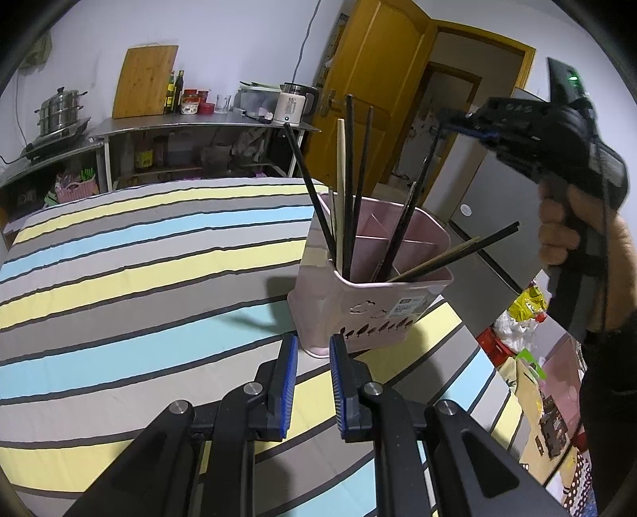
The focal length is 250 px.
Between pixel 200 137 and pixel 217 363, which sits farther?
pixel 200 137

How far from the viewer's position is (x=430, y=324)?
0.33 metres

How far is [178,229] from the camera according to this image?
331mm

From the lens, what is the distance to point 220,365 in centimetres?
21.3

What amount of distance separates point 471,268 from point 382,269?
3.225 ft

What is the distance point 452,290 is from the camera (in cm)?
107.1

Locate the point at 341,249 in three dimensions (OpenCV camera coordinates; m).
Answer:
(0.019, -0.020, 0.175)

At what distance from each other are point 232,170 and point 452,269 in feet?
4.17

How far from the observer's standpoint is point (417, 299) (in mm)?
222

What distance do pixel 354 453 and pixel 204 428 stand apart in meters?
0.18

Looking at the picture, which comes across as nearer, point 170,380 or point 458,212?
point 170,380

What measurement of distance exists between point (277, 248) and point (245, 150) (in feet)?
4.25

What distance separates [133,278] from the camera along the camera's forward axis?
24.4 centimetres

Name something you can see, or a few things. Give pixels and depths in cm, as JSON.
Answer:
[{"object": "striped tablecloth", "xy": [139, 254], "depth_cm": 27.2}, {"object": "pink utensil holder", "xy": [370, 306], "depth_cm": 20.4}]

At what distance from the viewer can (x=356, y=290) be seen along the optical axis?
181 millimetres

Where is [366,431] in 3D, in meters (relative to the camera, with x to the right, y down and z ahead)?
(0.016, 0.049, 0.066)

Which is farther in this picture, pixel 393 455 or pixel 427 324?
pixel 427 324

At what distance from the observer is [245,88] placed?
39.79 inches
